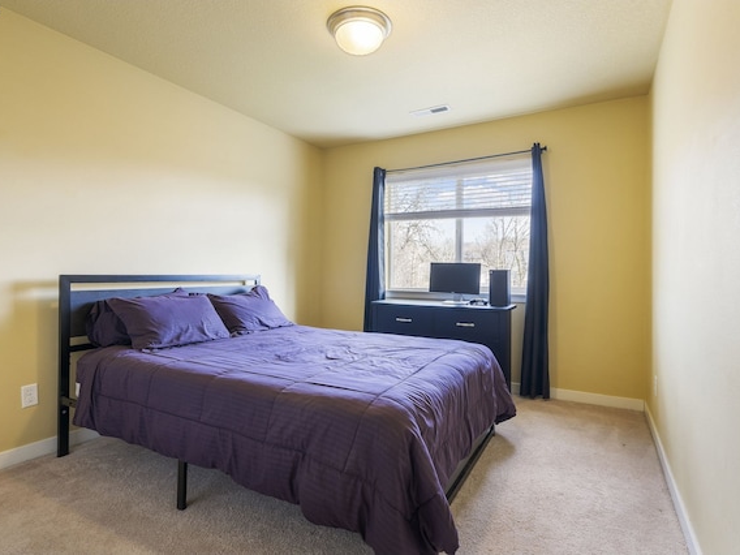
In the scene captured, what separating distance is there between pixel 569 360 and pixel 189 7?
377cm

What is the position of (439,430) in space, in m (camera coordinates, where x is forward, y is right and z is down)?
(1.67, 0.28, 0.62)

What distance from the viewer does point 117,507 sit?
1839mm

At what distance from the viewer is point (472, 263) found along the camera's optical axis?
12.8ft

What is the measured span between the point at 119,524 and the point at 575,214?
3.78m

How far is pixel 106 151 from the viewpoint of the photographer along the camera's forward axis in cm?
269

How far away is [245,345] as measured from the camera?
253cm

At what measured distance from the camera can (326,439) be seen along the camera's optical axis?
57.9 inches

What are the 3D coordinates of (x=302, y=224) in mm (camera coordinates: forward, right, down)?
(4571, -761, -595)

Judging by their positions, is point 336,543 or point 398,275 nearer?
point 336,543

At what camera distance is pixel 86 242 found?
2577 millimetres

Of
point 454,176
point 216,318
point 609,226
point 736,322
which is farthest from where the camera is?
point 454,176

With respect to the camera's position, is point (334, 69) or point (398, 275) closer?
point (334, 69)

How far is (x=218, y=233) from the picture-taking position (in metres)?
3.53

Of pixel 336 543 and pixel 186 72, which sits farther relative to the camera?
pixel 186 72

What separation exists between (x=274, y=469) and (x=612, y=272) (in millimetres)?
3147

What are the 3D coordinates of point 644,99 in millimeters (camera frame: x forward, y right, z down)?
(3346, 2197, -1428)

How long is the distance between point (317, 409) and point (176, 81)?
2.84m

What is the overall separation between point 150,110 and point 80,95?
0.48 meters

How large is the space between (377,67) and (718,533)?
295 cm

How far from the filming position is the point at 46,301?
240cm

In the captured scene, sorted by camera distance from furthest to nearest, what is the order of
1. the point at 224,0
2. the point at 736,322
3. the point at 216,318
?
1. the point at 216,318
2. the point at 224,0
3. the point at 736,322

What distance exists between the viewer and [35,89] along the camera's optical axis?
2.34 meters
